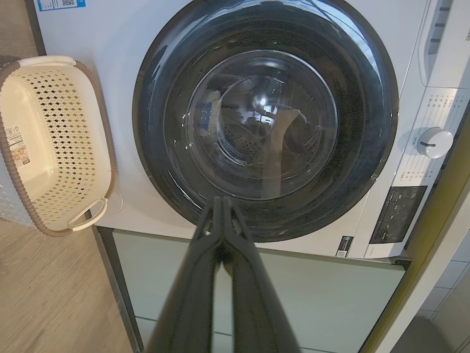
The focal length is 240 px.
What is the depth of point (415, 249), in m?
0.51
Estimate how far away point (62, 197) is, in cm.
49.6
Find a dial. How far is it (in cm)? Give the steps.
Position in the image: (434, 141)
Opposite edges: (419, 136), (449, 149)
Size in the image = sqrt((449 - 419)^2 + (149 - 136)^2) = 33 px
Actual size ≈ 5.7 cm
Distance from the camera = focal length * actual size / size in the image = 240 * 5.7 / 33 = 41.5 cm
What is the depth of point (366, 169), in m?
0.42
